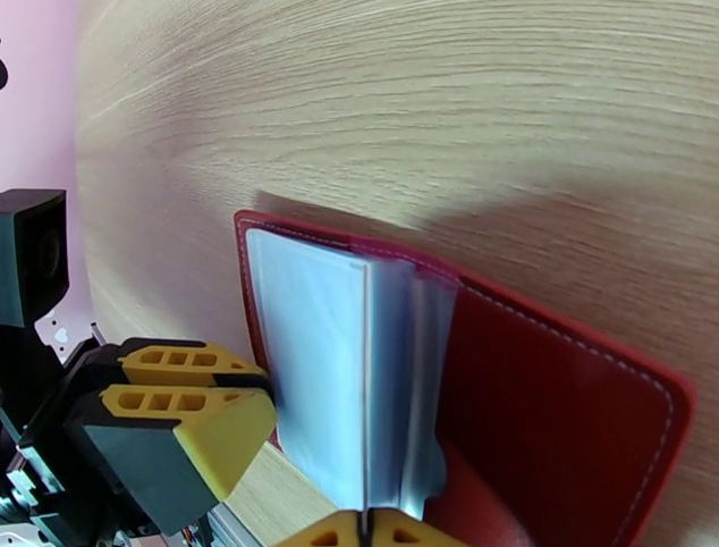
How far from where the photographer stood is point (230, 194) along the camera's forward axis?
0.19 m

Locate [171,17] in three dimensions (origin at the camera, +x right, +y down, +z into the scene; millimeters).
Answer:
(-100, -137, 211)

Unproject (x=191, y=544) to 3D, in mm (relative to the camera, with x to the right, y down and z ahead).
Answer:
(-188, 296, 439)

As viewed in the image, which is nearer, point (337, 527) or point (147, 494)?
point (337, 527)

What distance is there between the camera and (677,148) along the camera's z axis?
67 mm

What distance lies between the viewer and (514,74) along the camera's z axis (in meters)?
0.09

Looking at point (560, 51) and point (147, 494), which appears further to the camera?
point (147, 494)

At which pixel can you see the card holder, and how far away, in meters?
(561, 423), 0.082 meters

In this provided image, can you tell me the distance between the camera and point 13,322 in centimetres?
13.2

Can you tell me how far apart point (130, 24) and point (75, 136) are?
0.29m

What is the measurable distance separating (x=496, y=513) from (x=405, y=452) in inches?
1.34

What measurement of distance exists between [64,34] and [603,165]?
69.2 cm

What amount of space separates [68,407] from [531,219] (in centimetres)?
17.0

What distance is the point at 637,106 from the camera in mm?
71

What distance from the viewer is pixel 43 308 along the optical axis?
14.6 cm

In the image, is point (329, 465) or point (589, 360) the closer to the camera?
point (589, 360)

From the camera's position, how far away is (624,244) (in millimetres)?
79

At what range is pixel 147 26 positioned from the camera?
0.24 metres
